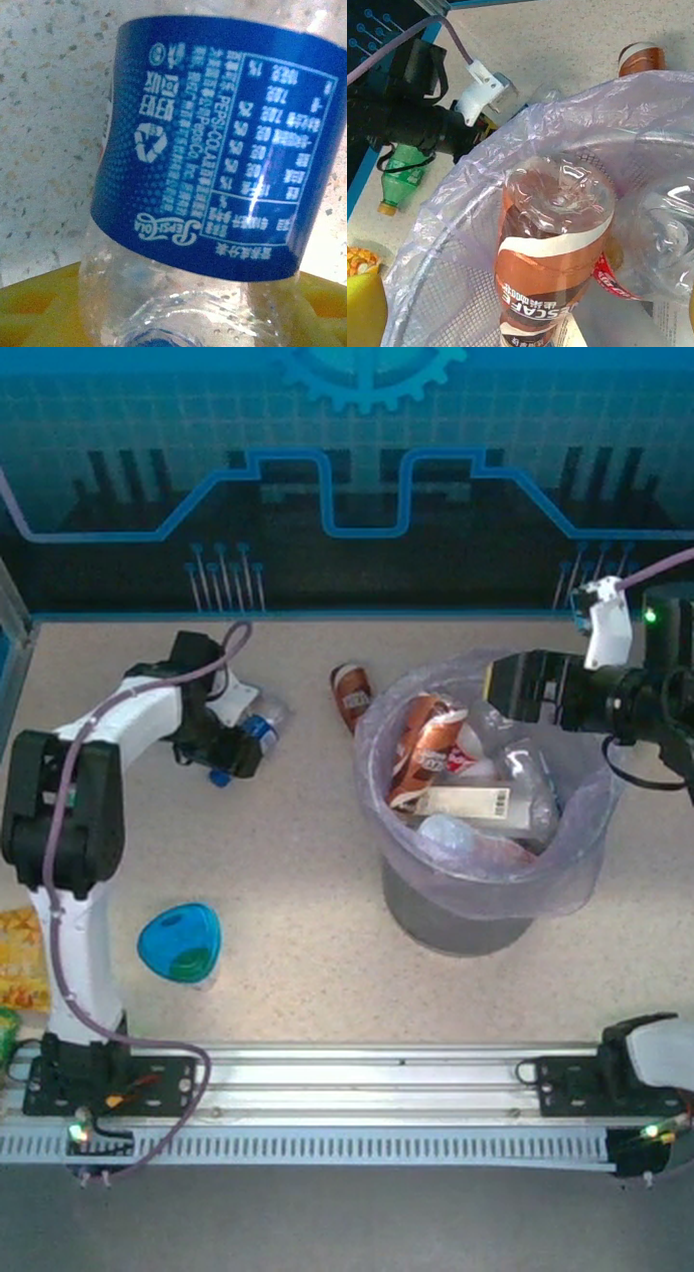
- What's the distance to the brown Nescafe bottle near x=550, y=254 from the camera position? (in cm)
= 18.4
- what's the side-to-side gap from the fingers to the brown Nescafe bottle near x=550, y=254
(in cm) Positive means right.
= 0.7
